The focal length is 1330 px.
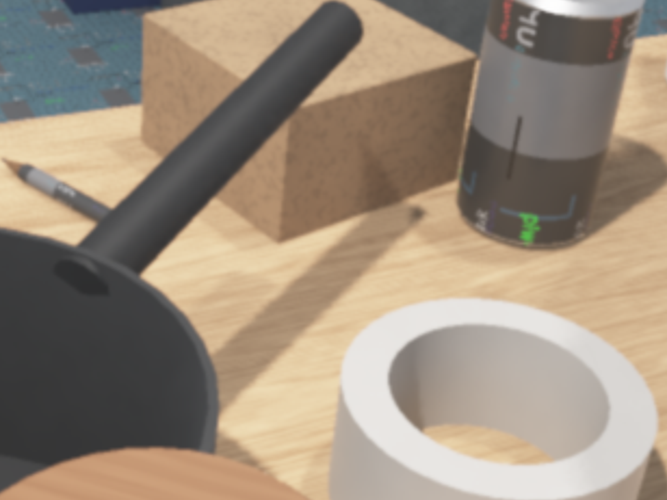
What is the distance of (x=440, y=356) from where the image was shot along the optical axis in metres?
0.486

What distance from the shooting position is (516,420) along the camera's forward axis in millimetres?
502

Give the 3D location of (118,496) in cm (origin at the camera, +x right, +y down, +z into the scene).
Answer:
(-4.1, 4.7, 25.1)

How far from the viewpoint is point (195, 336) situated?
381mm

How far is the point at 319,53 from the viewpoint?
50.1cm

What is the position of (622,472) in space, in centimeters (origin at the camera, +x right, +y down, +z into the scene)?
(9.2, 7.1, 42.0)

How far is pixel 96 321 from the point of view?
0.420 metres

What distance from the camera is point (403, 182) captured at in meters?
0.641

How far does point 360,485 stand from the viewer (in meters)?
0.435

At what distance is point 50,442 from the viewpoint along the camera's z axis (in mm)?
455

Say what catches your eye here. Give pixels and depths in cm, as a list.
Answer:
- can [546, 98]: 57.6 cm
- box [341, 133]: 59.4 cm

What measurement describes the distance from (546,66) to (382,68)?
0.079 metres
